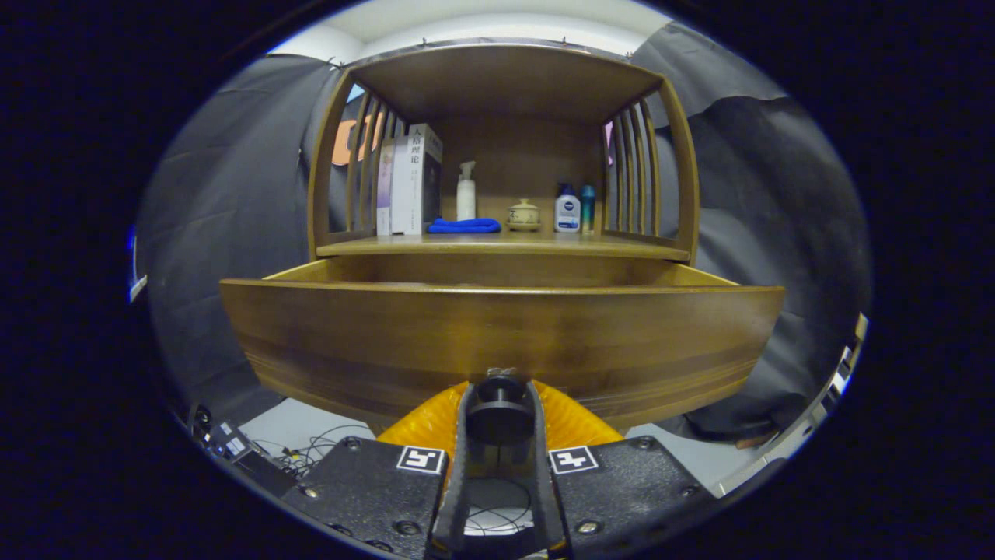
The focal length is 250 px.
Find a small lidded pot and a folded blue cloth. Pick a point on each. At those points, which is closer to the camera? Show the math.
Small lidded pot: at (523, 213), depth ≈ 52.3 cm
Folded blue cloth: at (463, 226), depth ≈ 46.7 cm
Comparison: 46.7 < 52.3
Closer to the camera: folded blue cloth
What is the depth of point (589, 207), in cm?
57.3
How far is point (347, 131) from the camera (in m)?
0.77
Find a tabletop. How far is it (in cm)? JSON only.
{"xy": [498, 246], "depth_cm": 28.0}
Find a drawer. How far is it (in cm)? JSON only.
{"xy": [498, 342], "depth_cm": 13.3}
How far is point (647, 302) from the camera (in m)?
0.13
